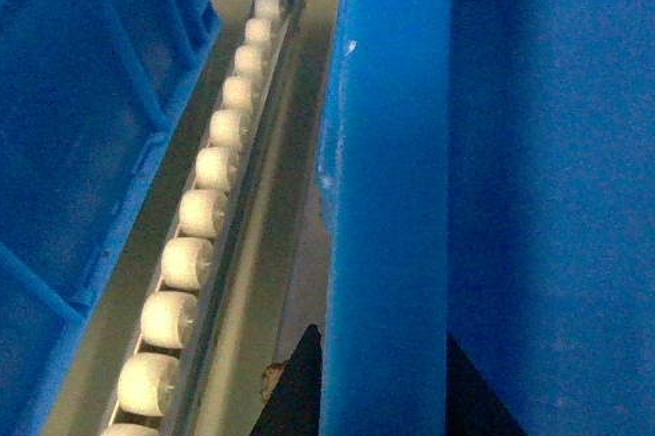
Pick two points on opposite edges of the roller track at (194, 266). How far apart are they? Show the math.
True span ≈ 4.0 cm
Endpoints: (161, 255), (222, 277)
Apparent span = √((222 − 161)² + (277 − 255)²) = 65 px
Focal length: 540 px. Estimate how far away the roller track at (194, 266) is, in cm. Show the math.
Distance = focal length × true span ÷ apparent span = 540 × 4.0 ÷ 65 = 33.2 cm
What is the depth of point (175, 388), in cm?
27.2
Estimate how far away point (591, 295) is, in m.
0.216
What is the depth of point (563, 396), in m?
0.204
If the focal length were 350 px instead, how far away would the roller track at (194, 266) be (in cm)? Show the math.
Distance = focal length × true span ÷ apparent span = 350 × 4.0 ÷ 65 = 21.5 cm
